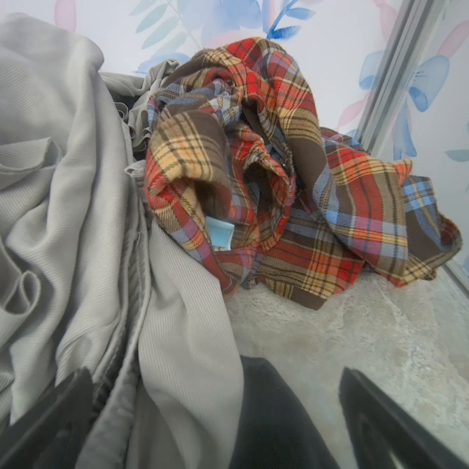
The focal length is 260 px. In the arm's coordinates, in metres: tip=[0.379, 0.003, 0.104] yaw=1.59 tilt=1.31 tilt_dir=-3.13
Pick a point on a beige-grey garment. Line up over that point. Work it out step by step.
Beige-grey garment: at (2, 223)
Spot straight below the gripper: (212, 409)
Error right in the picture ≈ -0.088 m
Error up in the picture ≈ 0.050 m
Picture right, in the arm's axes = (cos(yaw), sin(yaw)) = (cos(1.59), sin(1.59)) = (-0.019, 1.000)
Picture up, in the arm's axes = (-sin(yaw), cos(yaw)) = (-1.000, -0.019)
Move = error right × picture right + error up × picture up = -0.088 × (-0.019, 1.000) + 0.050 × (-1.000, -0.019) = (-0.048, -0.089) m
Goal = tip + move = (0.379, 0.003) + (-0.048, -0.089) = (0.331, -0.086) m
Length of the move = √((-0.048)² + (-0.089)²) = 0.101 m
Already lined up (within 0.02 m)? 0.101 ≥ 0.02, so no
